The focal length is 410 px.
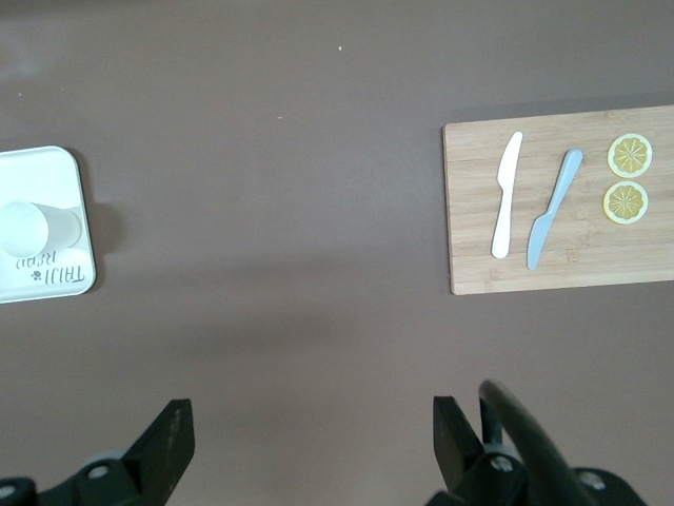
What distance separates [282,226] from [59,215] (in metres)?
0.307

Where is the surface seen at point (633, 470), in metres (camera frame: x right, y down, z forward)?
(0.437, 0.321, 0.602)

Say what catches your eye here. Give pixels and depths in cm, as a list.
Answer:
- cup (37, 228): 53.1 cm
- tray (48, 284): 61.0 cm

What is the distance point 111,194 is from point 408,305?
18.39 inches

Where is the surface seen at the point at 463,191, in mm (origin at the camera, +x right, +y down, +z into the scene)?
(172, -88, 564)

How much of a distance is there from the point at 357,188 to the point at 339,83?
14.8 centimetres

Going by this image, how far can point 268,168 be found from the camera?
58.6 cm

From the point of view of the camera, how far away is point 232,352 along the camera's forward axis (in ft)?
2.008

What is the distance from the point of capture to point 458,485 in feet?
0.316

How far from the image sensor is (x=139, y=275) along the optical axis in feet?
1.995

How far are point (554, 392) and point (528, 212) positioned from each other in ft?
0.886

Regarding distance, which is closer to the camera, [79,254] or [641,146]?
[641,146]

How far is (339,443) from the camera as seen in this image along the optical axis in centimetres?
61.7

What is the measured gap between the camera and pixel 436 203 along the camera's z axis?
1.902 ft

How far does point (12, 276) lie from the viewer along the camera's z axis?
0.611 meters

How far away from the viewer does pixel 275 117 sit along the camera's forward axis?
0.579m

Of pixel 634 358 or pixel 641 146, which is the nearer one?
pixel 641 146
